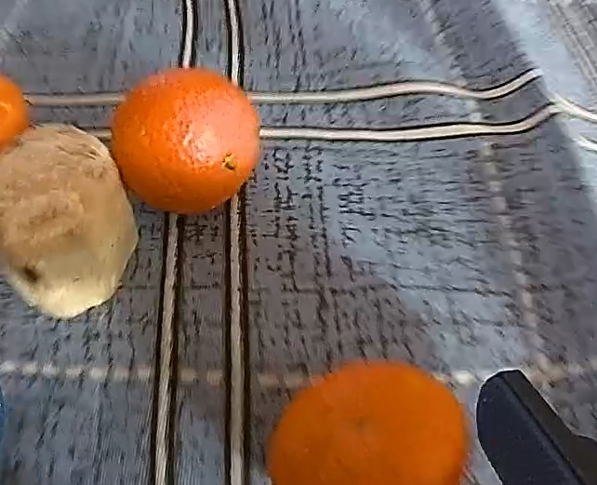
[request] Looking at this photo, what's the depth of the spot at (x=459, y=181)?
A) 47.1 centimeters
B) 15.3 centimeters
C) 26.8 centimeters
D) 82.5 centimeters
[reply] B
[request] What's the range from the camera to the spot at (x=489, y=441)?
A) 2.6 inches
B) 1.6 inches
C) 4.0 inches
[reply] C
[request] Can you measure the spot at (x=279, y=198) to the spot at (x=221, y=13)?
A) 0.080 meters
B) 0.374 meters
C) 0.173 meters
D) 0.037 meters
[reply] A
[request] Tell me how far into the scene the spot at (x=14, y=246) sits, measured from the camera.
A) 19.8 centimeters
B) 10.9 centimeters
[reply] B
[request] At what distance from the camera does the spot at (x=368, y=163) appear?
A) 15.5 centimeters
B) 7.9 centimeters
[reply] A
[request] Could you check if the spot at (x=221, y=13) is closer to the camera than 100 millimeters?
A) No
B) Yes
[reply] A
